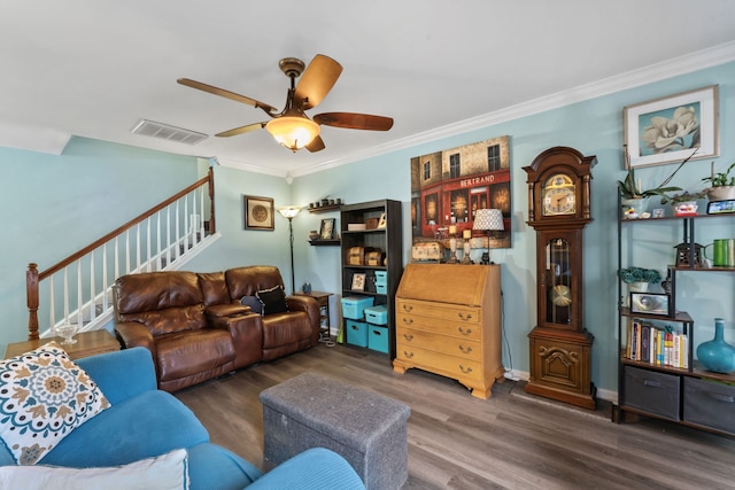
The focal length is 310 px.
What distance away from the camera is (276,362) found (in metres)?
3.46

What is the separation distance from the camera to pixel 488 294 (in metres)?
2.73

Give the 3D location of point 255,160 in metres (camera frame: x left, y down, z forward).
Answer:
(1.57, -1.19, 4.37)

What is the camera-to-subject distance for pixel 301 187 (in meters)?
4.94

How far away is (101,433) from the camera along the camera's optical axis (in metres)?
1.40

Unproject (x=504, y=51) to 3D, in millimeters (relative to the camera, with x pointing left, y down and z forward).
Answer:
(-878, -1242, 1992)

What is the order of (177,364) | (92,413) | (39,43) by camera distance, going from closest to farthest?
(92,413) → (39,43) → (177,364)

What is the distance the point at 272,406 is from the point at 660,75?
3437mm

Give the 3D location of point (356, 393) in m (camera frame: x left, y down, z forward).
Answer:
(0.06, 0.86, 1.81)

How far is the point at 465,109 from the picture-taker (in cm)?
285

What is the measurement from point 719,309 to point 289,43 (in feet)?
10.8

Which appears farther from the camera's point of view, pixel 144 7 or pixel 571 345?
pixel 571 345

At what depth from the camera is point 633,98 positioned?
236 centimetres

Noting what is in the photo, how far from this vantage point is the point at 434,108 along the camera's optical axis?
2812 mm

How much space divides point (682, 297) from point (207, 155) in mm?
4988

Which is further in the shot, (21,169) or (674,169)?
(21,169)

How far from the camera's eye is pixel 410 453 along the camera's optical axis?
1.93 metres

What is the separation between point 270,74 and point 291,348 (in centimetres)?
279

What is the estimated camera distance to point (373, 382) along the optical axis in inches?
115

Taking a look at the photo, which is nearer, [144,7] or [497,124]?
[144,7]

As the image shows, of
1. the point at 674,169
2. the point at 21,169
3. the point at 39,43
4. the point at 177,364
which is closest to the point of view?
the point at 39,43

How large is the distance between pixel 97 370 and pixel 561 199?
3300mm

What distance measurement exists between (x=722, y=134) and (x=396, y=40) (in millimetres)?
2246
